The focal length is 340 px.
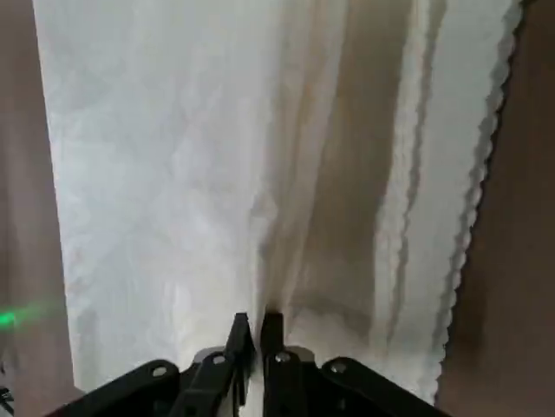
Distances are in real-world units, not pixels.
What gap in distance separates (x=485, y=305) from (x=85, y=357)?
0.411 metres

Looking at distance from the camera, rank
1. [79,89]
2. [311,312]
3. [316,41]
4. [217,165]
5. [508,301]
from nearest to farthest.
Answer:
[508,301] → [316,41] → [311,312] → [217,165] → [79,89]

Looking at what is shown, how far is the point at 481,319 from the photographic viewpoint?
10.9 cm

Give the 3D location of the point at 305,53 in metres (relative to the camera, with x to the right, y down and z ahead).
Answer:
(0.010, -0.060, 0.128)

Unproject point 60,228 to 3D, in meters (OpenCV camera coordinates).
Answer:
(-0.239, 0.021, 0.365)

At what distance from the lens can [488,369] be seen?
0.359ft

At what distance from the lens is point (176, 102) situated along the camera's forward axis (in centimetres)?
19.9

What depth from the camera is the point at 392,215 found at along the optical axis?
0.121 meters

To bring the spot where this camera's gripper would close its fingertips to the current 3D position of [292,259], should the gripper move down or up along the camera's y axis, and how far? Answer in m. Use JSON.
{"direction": "up", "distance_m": 0.033}

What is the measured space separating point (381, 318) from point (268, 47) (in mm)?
119

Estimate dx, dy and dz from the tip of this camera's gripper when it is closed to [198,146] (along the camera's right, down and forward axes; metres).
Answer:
(-0.037, -0.090, 0.033)

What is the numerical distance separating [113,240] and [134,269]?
0.038 m

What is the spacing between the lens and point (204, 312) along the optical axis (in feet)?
0.680

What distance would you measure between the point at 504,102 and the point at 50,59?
36.6cm

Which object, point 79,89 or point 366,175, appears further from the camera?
point 79,89

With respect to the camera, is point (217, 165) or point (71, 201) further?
point (71, 201)

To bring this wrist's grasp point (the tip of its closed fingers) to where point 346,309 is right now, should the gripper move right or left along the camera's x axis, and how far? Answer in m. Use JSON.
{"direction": "right", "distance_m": 0.036}

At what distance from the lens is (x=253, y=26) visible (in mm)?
146

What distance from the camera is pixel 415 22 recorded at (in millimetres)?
106

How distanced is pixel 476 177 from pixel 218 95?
12.3 centimetres

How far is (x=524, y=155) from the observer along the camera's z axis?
0.095 meters

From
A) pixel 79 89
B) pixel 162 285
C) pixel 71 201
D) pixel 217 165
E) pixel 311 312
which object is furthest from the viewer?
pixel 71 201

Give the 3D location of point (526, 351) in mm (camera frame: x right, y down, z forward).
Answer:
(76, 43, 102)

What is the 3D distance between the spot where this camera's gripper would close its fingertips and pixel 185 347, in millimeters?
100

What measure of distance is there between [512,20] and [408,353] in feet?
0.368

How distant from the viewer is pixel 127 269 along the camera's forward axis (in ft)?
0.900

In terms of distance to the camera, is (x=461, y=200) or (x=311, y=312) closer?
(x=461, y=200)
